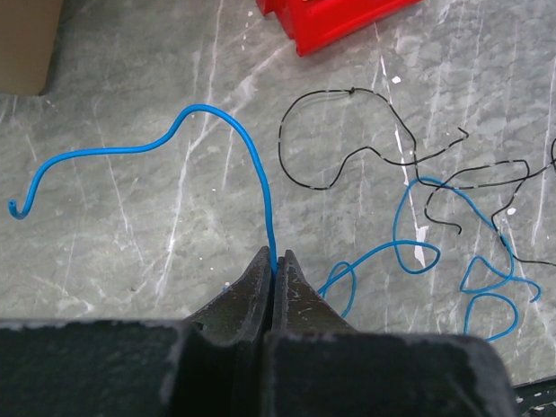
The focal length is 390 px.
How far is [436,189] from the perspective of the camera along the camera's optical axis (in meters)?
0.302

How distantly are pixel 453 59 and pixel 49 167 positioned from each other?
1.067ft

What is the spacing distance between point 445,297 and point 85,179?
28.1 centimetres

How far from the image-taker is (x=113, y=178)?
0.923 feet

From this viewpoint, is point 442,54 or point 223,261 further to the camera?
point 442,54

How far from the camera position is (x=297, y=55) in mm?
306

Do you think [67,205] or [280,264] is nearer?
[280,264]

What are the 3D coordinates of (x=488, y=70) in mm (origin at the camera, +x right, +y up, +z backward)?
(179, 118, -321)

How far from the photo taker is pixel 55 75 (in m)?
0.287

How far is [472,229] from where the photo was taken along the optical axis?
30.2 cm

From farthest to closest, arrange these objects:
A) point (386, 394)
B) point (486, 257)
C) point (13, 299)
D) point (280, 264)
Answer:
point (486, 257), point (13, 299), point (280, 264), point (386, 394)

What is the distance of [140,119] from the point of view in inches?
11.35

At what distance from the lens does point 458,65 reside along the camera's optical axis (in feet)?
1.047

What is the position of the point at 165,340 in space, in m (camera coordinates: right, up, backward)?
(-0.010, -0.011, -0.034)

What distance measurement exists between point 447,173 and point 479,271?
0.081 metres

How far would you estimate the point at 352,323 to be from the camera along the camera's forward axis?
0.933ft

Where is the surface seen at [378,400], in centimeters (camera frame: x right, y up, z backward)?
(0.8, -1.5, -3.0)

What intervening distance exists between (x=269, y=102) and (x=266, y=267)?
20.6 cm

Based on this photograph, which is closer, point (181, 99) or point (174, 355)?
point (174, 355)

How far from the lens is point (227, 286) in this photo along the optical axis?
27.9 cm

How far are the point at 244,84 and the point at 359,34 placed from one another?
4.10 inches

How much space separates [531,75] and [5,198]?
1.392ft

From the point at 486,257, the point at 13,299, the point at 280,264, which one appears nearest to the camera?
the point at 280,264
